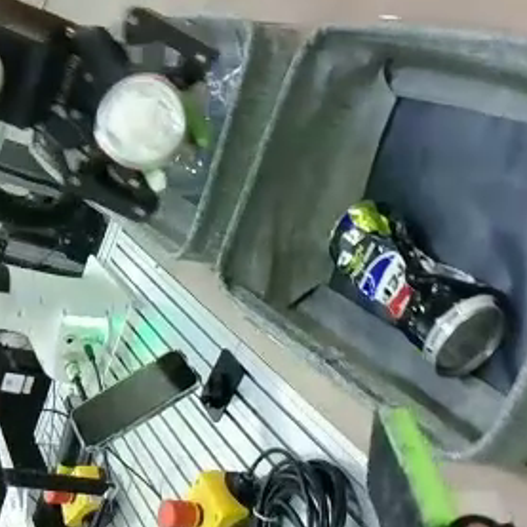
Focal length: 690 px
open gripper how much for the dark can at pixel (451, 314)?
Just about 5.0 cm.

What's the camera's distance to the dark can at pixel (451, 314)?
About 36.7 cm.

